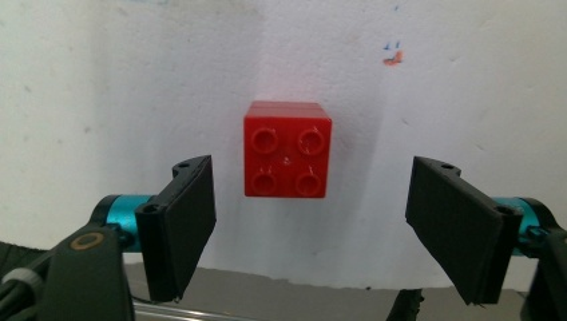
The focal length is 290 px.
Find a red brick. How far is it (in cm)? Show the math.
Position in the image: (288, 149)
Edges: (244, 149), (329, 149)
Size in the image = 329 − 244 = 85 px
True size ≈ 3.1 cm
Distance = focal length × true size ÷ size in the image = 290 × 3.1 ÷ 85 = 10.6 cm
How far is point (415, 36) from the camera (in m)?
0.136
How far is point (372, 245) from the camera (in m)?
0.170
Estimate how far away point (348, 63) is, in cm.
13.9
